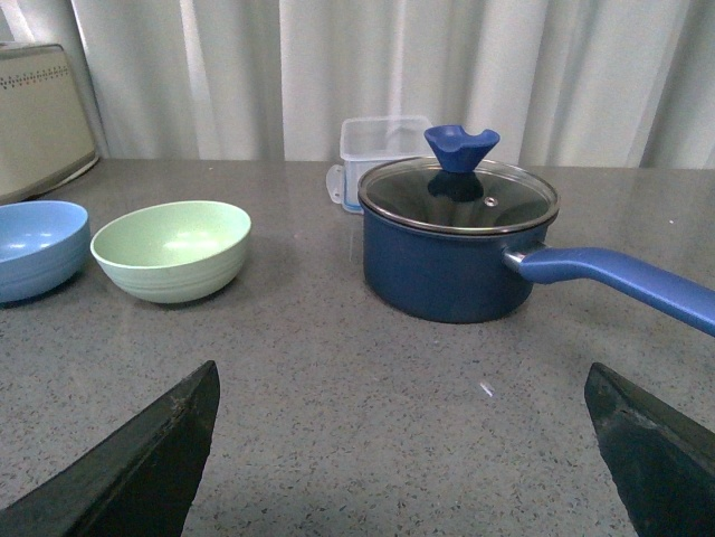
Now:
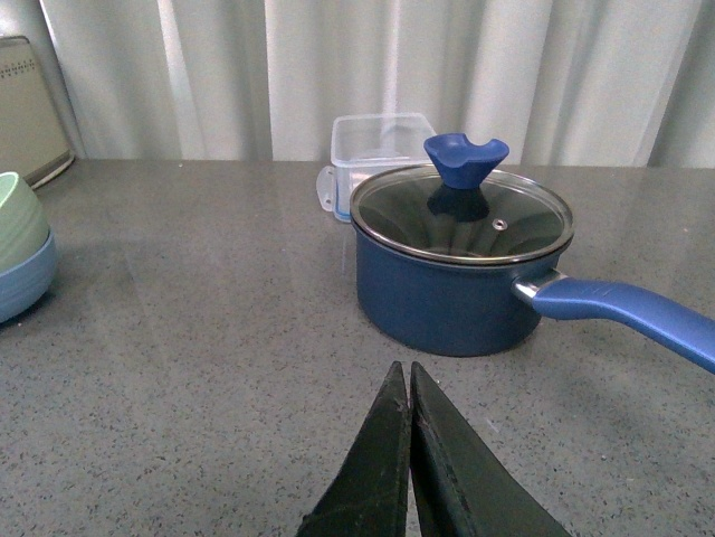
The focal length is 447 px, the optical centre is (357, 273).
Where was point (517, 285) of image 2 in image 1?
[506, 254]
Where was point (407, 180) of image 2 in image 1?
[410, 170]
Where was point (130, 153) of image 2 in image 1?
[150, 153]
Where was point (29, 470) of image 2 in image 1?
[77, 407]
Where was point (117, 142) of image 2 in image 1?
[139, 143]
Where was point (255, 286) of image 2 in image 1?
[270, 266]
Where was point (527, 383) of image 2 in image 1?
[517, 344]
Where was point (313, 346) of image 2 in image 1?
[324, 314]
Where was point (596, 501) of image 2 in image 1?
[573, 436]
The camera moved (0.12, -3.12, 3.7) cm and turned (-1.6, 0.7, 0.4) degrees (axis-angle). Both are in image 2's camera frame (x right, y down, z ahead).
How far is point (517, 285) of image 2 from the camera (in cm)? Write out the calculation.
Match in image 1: (506, 254)
Lens distortion: small
Without the rotation = (506, 254) rotated by (1.6, -0.7, -0.4) degrees = (500, 241)
Parallax in y = 241 - 285 = -44 px
Pixels from centre = 241 - 273 = -32 px
Depth = (focal length * move down - pixels from centre * move ahead) / parallax = (447 * (-3.12) - (-32) * 3.7) / (-44) = (-1394.64 - (-118.4)) / (-44) = -1276.24 / (-44) = 29.0 cm
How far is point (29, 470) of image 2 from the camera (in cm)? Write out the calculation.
Match in image 1: (77, 407)
Lens distortion: small
Without the rotation = (77, 407) rotated by (1.6, -0.7, -0.4) degrees = (73, 396)
Parallax in y = 396 - 470 = -74 px
Pixels from centre = 396 - 273 = 123 px
Depth = (focal length * move down - pixels from centre * move ahead) / parallax = (447 * (-3.12) - 123 * 3.7) / (-74) = (-1394.64 - 455.1) / (-74) = -1849.74 / (-74) = 25.0 cm
